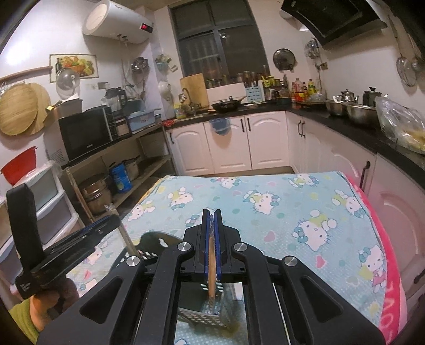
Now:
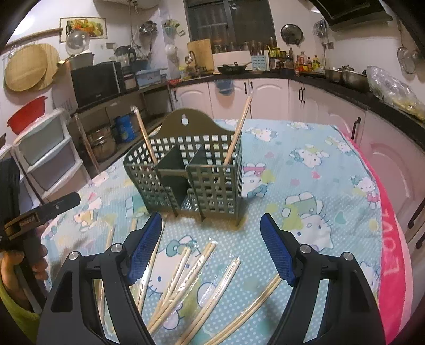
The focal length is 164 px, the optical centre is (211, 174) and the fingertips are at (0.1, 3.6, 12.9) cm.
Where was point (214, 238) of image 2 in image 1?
[207, 343]
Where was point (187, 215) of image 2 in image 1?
[180, 319]
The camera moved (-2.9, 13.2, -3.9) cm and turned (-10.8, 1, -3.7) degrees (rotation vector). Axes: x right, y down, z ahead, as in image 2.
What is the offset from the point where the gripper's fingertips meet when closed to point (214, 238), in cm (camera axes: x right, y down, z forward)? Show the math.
Match in image 1: (207, 343)
Lens distortion: too large to triangulate
Depth ≈ 22.8 cm
Right of the camera ≈ 0.5 cm
Down from the camera ≈ 9.5 cm
Offset = (right, down, depth) - fingertips = (0.5, 9.5, 22.8) - (0.1, 3.6, 12.9) = (0.4, 5.9, 9.9) cm
Between the fingers? no
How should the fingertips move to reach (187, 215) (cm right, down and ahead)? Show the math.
Match in image 1: (180, 319)
Lens distortion: too large to triangulate
Depth ≈ 27.3 cm
Right of the camera ≈ -4.1 cm
Down from the camera ≈ 7.1 cm
Offset = (right, down, depth) - fingertips = (-4.1, 7.1, 27.3) - (0.1, 3.6, 12.9) = (-4.2, 3.5, 14.4) cm
Between the fingers? no
